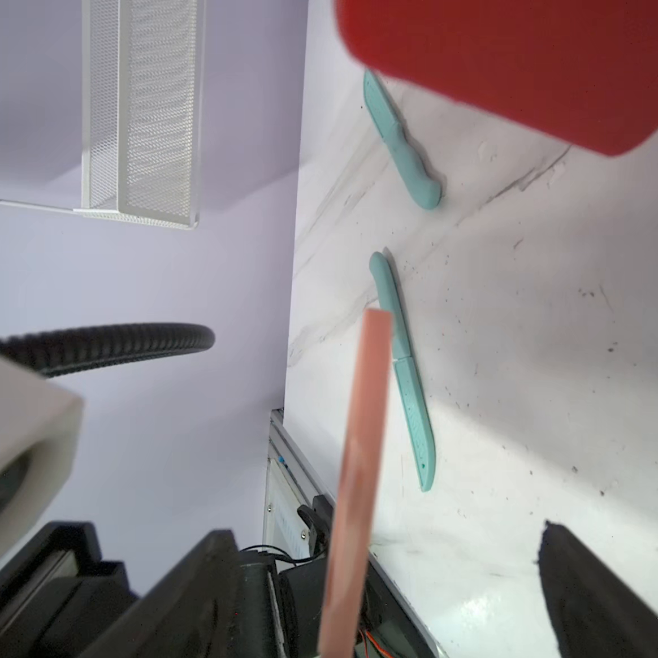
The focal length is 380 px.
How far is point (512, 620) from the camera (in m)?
0.196
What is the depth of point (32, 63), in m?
0.395
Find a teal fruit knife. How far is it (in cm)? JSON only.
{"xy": [409, 385], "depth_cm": 27.1}
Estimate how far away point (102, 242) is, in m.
0.454
